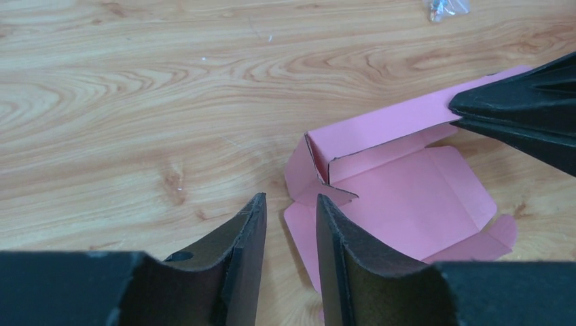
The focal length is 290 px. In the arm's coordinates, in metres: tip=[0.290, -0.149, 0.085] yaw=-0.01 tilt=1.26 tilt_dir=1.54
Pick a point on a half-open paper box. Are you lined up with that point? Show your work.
Half-open paper box: at (403, 186)
Going straight down, the gripper lands at: (282, 225)
Offset right in the picture ≈ 0.096 m
Offset up in the picture ≈ 0.032 m
Picture right, in the arm's axes = (cos(yaw), sin(yaw)) = (cos(-0.01), sin(-0.01)) = (1.000, -0.010)
Picture up, in the arm's axes = (-sin(yaw), cos(yaw)) = (0.010, 1.000)
Move = offset right × picture right + offset up × picture up = 0.096 × (1.000, -0.010) + 0.032 × (0.010, 1.000) = (0.096, 0.031) m
Target = tip + move = (0.290, -0.149) + (0.096, 0.031) = (0.386, -0.118) m
Length of the move = √(0.096² + 0.031²) = 0.101 m
Lined up (within 0.02 m)? 0.101 ≥ 0.02, so no
